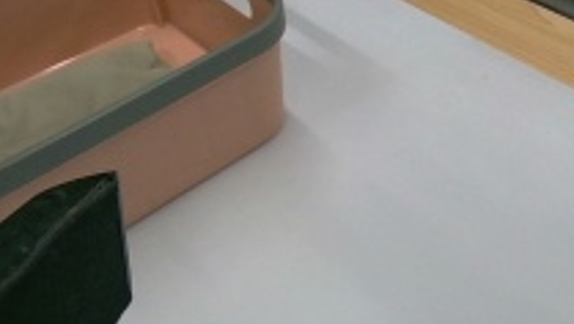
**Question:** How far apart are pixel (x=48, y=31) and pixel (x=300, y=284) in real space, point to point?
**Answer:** about 27.3 cm

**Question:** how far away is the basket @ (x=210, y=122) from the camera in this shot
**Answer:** about 33.6 cm

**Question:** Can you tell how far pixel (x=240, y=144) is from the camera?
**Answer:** about 36.5 cm

